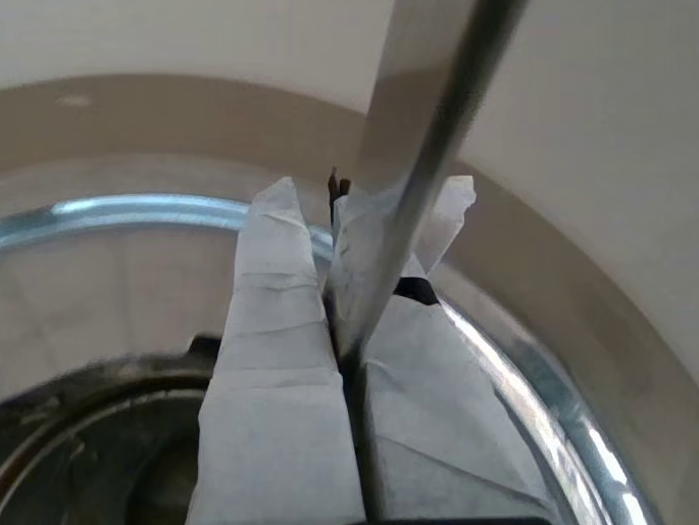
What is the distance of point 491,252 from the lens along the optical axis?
0.189 m

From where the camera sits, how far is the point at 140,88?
18.3 centimetres

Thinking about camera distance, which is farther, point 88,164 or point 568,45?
point 568,45

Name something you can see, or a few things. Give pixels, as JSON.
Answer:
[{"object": "flat utensil handle", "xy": [450, 35]}]

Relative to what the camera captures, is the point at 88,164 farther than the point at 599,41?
No

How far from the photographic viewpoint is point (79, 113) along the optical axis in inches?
6.91

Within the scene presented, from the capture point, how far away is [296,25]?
201 mm

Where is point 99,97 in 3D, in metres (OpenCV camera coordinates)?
(-0.071, -0.047, 0.179)

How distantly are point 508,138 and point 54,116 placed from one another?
13.4 centimetres

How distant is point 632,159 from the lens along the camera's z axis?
0.209m

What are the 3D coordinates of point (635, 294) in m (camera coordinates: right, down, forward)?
(0.079, 0.009, 0.194)

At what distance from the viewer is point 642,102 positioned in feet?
0.714

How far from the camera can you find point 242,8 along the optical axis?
20.0 centimetres

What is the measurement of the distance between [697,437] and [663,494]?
0.019 m

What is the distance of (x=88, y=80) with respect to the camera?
18.0 centimetres

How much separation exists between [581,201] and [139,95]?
0.434ft

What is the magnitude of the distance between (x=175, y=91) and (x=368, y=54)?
0.202 ft
